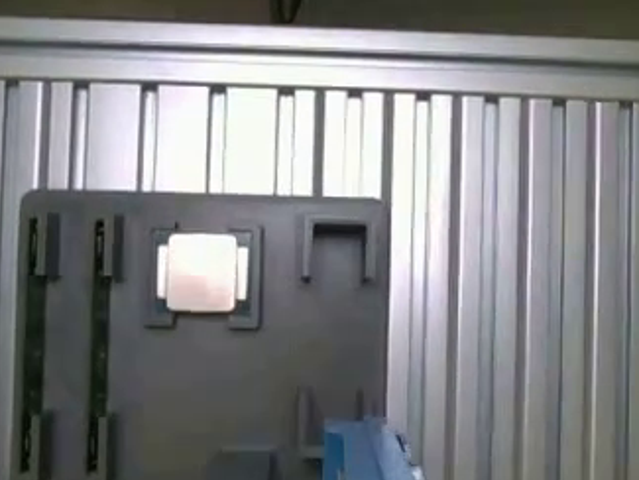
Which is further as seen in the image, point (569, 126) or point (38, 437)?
point (569, 126)

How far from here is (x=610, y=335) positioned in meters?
0.441

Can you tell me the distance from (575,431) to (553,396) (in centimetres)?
2.3

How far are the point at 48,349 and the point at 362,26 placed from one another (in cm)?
99.1

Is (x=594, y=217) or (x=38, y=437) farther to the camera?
(x=594, y=217)

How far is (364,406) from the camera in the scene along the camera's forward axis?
42.3cm

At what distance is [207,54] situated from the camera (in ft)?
1.515

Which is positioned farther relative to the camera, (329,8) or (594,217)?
(329,8)

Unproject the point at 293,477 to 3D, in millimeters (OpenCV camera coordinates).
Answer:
(-14, 132, 426)

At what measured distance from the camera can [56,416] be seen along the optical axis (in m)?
0.425

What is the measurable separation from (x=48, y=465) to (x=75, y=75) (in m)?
0.220

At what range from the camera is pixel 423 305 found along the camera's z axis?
0.444m

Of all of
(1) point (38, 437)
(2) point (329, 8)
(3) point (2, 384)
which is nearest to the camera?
(1) point (38, 437)

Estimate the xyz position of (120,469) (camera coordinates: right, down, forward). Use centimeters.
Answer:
(-11.0, 12.7, 42.2)

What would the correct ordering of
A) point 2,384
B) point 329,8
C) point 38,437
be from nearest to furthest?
point 38,437 < point 2,384 < point 329,8

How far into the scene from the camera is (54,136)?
446mm

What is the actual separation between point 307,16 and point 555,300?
3.136 ft

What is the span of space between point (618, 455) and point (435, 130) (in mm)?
216

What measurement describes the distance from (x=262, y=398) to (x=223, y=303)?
0.058 meters

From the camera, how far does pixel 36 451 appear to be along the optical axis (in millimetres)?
403

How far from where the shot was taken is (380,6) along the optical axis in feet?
4.284

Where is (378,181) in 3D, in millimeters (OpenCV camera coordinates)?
(34, -33, 449)

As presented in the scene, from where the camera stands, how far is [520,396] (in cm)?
44.0
